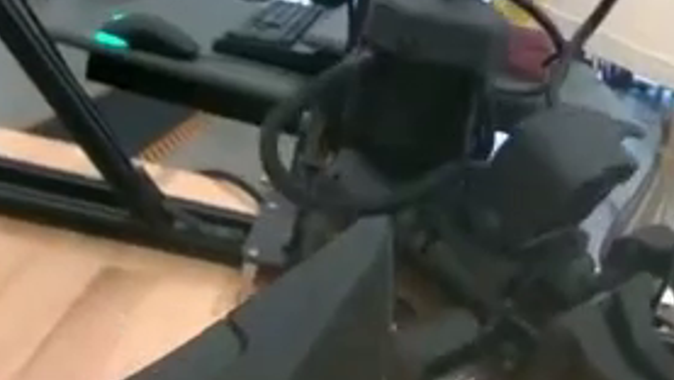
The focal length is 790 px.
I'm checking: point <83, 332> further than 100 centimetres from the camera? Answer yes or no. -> no
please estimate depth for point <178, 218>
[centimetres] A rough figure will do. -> approximately 71 centimetres
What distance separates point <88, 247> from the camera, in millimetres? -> approximately 688 millimetres
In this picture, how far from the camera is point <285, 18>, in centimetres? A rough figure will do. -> approximately 131 centimetres
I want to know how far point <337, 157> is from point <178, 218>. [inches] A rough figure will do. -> approximately 15 inches
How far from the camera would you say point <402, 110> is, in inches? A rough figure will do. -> approximately 13 inches
